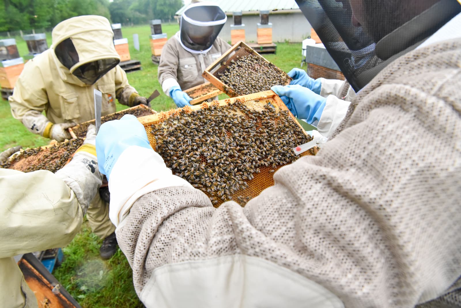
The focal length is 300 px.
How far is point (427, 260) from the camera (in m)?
0.631
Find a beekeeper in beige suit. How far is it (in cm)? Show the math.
Position in the image: (75, 93)
Edge pixels: (68, 19), (105, 257)
Span in pixels = sqrt((105 - 68)^2 + (257 - 19)^2) = 241 px
Physical span: about 163.3 cm
Depth = focal length * physical span / span in pixels = 300 * 163.3 / 241 = 203.3 cm
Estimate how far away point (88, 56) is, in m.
1.866
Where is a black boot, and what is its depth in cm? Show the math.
Position in the image: (108, 247)
Edge pixels: (103, 258), (114, 232)
Span in pixels = sqrt((114 - 103)^2 + (258 - 232)^2) = 28 px
Physical span: about 19.0 cm
Depth = focal length * physical span / span in pixels = 300 * 19.0 / 28 = 203.6 cm
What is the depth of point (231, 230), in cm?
71.9
